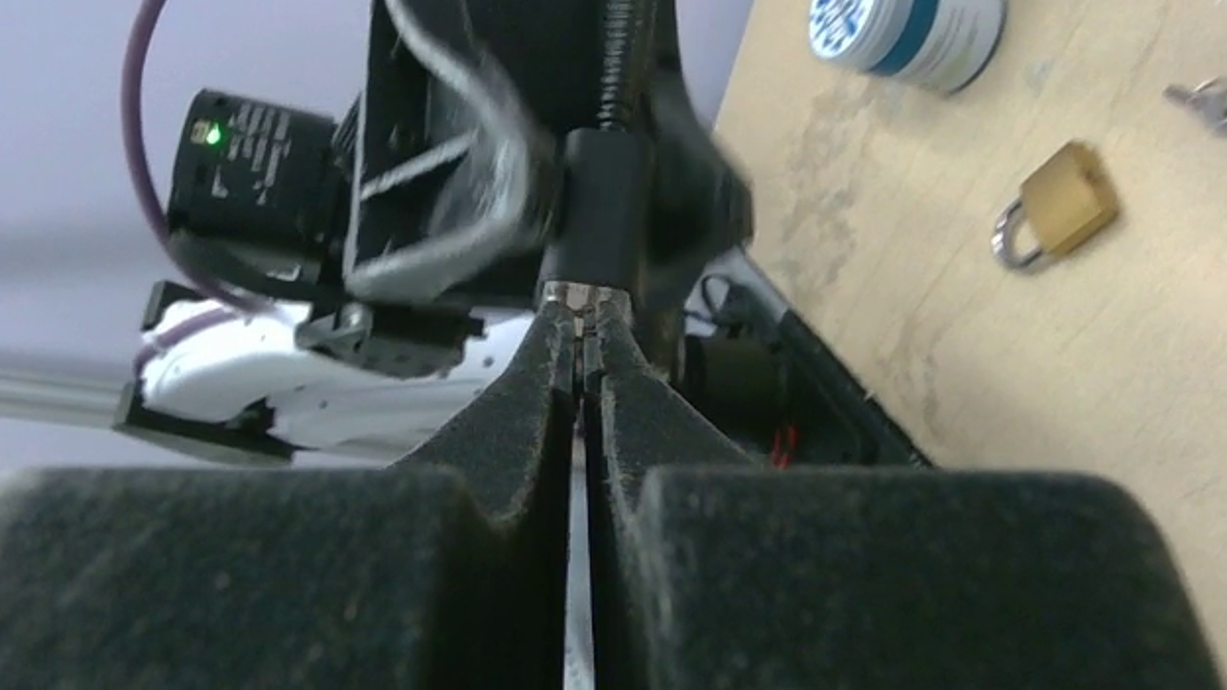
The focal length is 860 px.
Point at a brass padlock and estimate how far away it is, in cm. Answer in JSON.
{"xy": [1066, 207], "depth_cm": 33.5}
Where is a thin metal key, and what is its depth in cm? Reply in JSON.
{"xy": [1224, 105], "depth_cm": 29.0}
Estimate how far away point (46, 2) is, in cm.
62.6
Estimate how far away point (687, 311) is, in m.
0.613
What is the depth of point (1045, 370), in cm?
34.7
